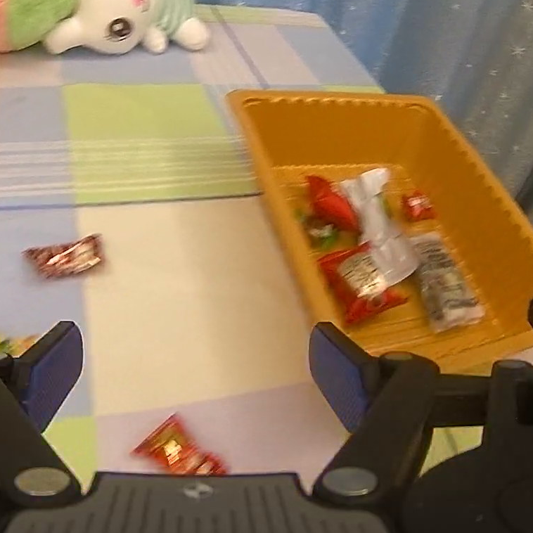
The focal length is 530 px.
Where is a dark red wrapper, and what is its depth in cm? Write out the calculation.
Pixel: (65, 257)
Edge pixels: (31, 266), (103, 250)
Apparent size = sqrt((103 - 31)^2 + (266 - 250)^2) = 74 px
Actual size ≈ 5.2 cm
Depth = focal length * actual size / apparent size = 530 * 5.2 / 74 = 37.2 cm
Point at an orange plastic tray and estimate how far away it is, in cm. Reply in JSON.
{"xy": [485, 181], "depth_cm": 39.6}
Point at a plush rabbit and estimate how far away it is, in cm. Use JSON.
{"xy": [119, 5], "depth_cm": 53.9}
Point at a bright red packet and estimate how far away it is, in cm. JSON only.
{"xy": [177, 448], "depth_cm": 25.8}
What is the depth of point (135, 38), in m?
0.57
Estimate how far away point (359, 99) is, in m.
0.45
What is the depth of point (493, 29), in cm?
99.3
